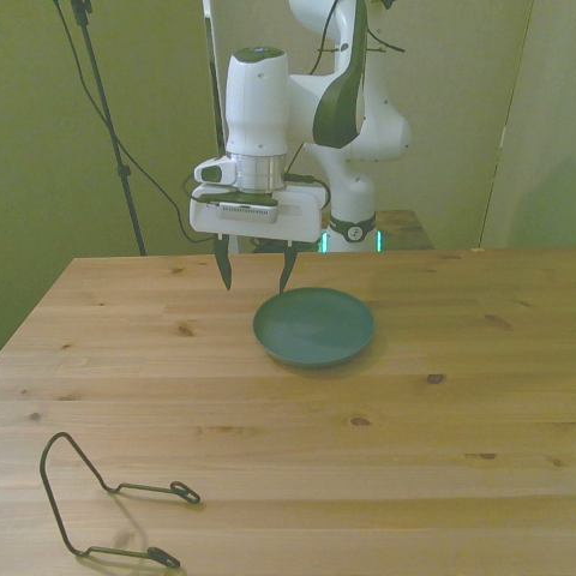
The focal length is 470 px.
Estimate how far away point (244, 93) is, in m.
0.595
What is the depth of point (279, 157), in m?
0.643
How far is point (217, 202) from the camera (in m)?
0.696
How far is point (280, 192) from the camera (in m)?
0.671
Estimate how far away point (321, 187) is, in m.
0.672
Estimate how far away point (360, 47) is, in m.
0.685
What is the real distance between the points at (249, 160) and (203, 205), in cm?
11.2
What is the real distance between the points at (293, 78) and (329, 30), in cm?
15.0
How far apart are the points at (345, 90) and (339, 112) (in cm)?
3.0
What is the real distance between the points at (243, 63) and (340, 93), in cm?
13.9
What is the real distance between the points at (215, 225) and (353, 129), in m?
0.244
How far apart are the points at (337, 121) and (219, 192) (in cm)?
19.4
